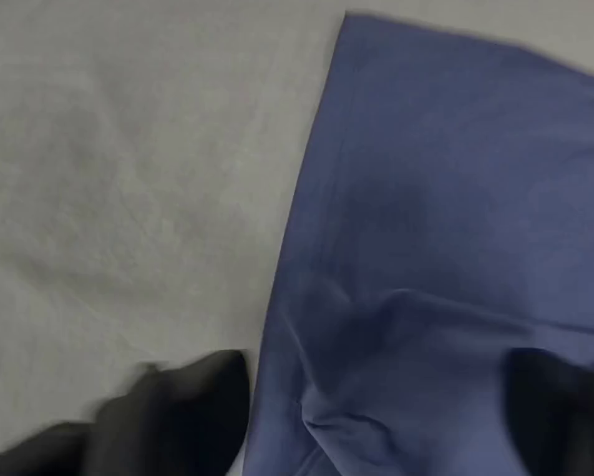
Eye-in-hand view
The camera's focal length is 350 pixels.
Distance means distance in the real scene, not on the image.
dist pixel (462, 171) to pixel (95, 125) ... 23.8 centimetres
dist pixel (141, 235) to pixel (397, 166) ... 14.2 centimetres
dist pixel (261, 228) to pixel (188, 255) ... 3.9 centimetres
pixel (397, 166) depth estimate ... 17.9 centimetres
